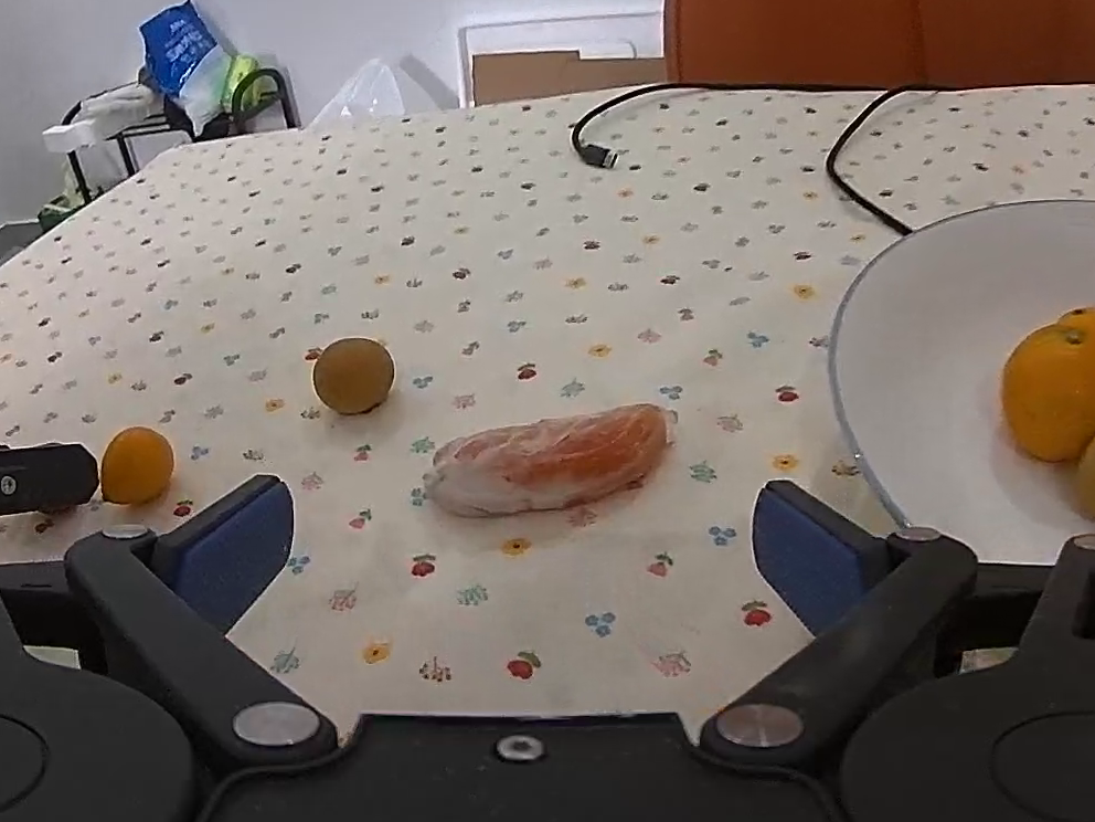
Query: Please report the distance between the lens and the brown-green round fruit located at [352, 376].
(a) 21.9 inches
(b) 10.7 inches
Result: (b)
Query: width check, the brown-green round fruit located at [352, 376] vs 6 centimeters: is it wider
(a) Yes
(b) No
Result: (b)
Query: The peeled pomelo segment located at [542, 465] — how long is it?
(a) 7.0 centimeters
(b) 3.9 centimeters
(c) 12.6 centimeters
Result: (a)
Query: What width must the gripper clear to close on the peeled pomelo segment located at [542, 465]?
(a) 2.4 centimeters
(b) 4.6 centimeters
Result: (a)
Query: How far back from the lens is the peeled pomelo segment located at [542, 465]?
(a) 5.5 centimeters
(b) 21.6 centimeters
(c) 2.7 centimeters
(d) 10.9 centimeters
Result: (b)
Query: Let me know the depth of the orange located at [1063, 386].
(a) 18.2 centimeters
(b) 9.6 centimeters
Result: (a)
